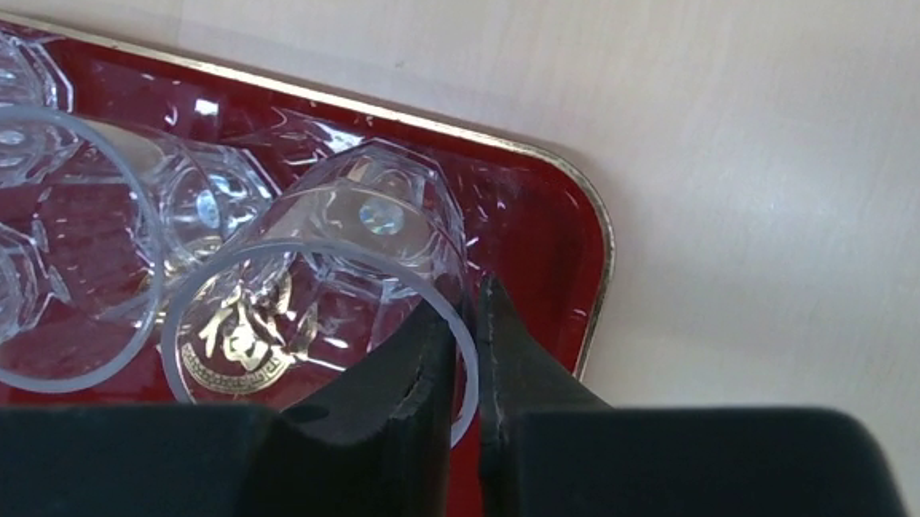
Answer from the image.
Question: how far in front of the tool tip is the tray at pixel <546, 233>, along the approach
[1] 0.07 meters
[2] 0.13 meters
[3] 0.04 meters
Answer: 3

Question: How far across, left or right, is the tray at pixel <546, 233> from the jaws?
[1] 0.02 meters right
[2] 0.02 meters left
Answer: 1

